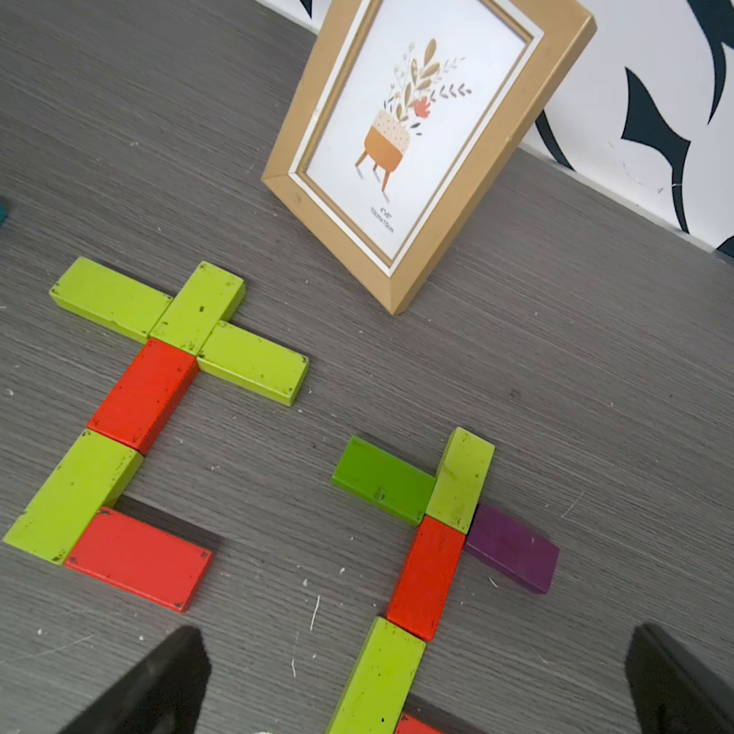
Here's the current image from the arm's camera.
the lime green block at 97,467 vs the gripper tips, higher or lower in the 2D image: higher
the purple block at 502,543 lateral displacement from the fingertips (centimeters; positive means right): 4.6
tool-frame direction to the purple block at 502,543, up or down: down
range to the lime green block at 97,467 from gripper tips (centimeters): 22.0
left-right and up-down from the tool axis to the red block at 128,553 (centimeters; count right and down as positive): (-15.1, 7.7)
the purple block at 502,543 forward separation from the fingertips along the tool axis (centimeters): 14.3
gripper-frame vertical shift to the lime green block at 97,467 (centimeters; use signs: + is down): 4.6
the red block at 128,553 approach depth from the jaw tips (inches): 4.0
